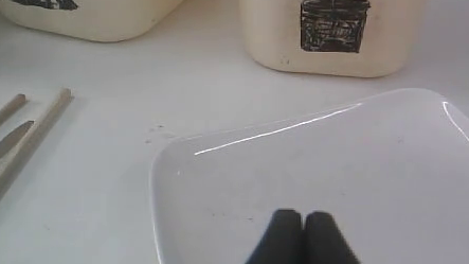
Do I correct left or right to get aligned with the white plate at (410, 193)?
right
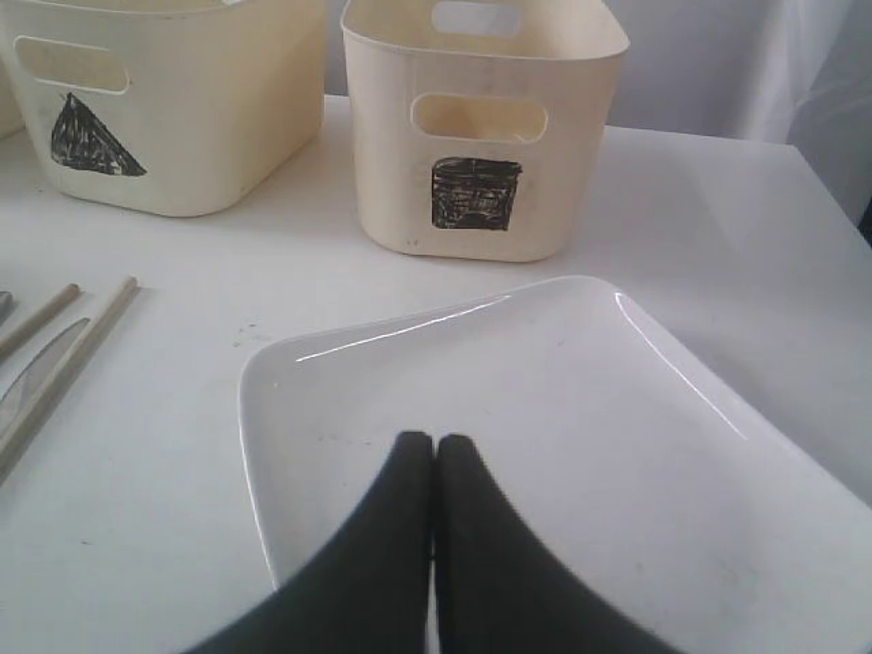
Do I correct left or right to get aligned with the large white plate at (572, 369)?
right
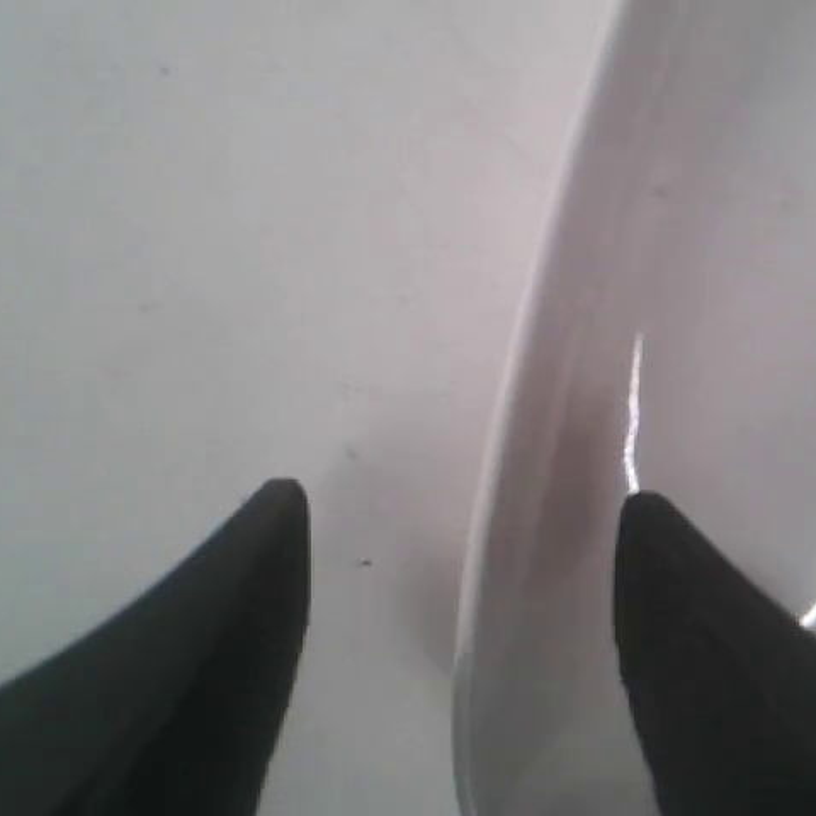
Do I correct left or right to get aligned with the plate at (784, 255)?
right
